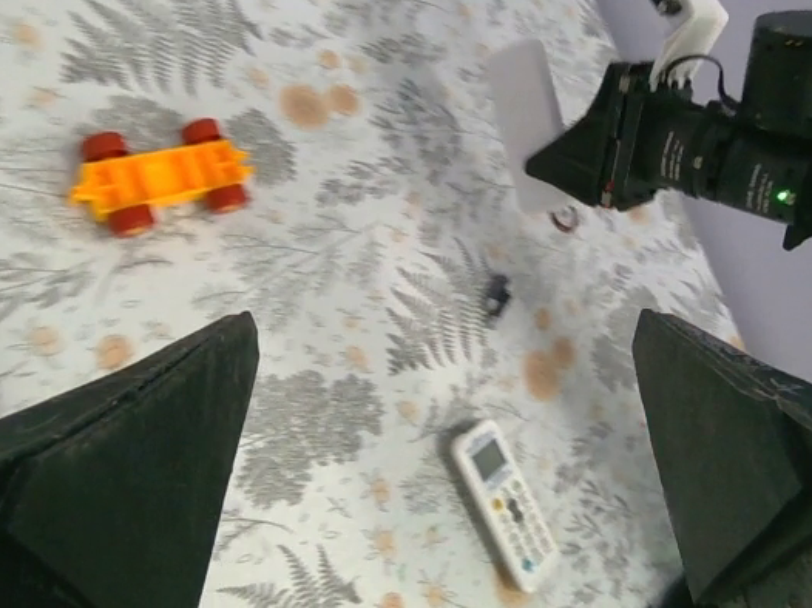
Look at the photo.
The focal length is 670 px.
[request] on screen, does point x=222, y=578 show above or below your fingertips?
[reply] In the image, point x=222, y=578 is below the fingertips.
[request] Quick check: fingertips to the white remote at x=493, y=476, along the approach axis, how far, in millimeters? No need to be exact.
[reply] Approx. 112 mm.
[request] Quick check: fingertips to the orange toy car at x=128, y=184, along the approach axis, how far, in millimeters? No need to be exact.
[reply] Approx. 207 mm.
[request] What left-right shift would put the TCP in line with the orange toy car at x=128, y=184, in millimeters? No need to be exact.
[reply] Roughly 199 mm to the left.
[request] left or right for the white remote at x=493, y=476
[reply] My answer: right.
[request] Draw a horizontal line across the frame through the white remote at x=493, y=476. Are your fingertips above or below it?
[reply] In the frame, the fingertips are above the white remote at x=493, y=476.
